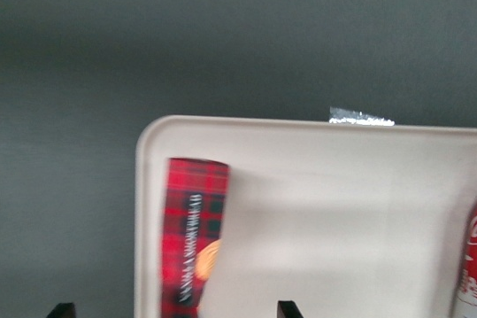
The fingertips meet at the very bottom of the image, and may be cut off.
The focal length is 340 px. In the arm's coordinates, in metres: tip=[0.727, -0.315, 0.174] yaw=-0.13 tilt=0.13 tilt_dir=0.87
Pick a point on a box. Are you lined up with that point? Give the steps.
Box: pixel (192, 252)
Spot straight below the gripper: (174, 271)
Gap right in the picture ≈ 0.011 m
Gap up in the picture ≈ 0.013 m
Picture right, in the arm's axes = (cos(yaw), sin(yaw)) = (cos(-0.13), sin(-0.13)) = (0.992, -0.130)
Picture up, in the arm's axes = (-sin(yaw), cos(yaw)) = (0.130, 0.992)
Move = gap right × picture right + gap up × picture up = 0.011 × (0.992, -0.130) + 0.013 × (0.130, 0.992) = (0.013, 0.011) m
New position = tip + move = (0.727, -0.315) + (0.013, 0.011) = (0.740, -0.304) m
Length of the move = √(0.013² + 0.011²) = 0.017 m
Lined up (within 0.02 m)? 0.017 < 0.02, so yes
